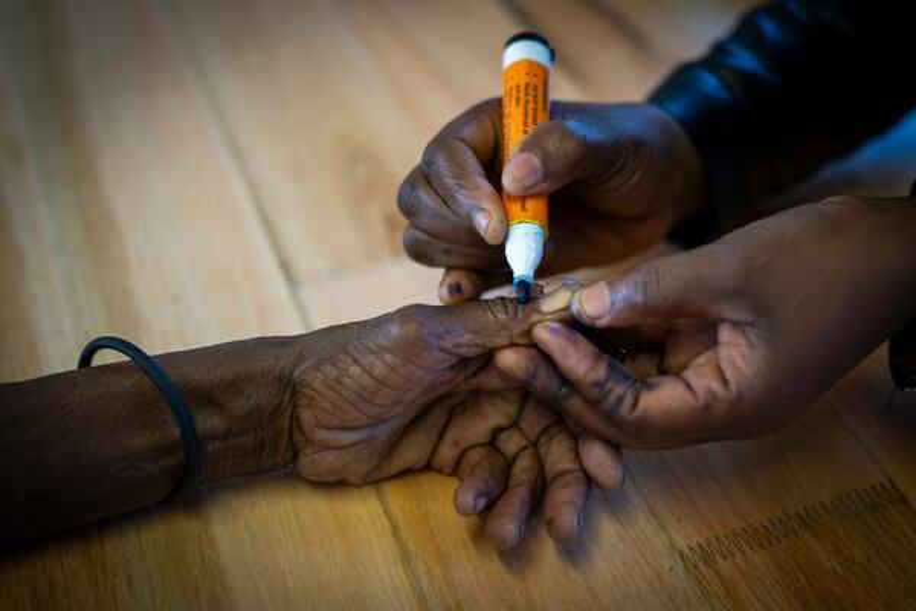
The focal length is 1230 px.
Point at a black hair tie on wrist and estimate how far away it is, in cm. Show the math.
Location: (168, 396)
Edge pixels: (109, 336), (199, 468)
Size in the image = sqrt((199 - 109)^2 + (468 - 336)^2) = 160 px
Physical size: about 6.4 cm
Depth = focal length * physical size / size in the image = 1230 * 6.4 / 160 = 49.2 cm
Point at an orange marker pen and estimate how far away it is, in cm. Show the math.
Location: (515, 127)
Edge pixels: (524, 32), (524, 301)
Size in the image = 301 - 32 = 269 px
Physical size: about 11.2 cm
Depth = focal length * physical size / size in the image = 1230 * 11.2 / 269 = 51.2 cm
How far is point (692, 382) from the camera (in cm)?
46.9
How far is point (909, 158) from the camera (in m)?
0.675
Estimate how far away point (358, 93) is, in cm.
70.0
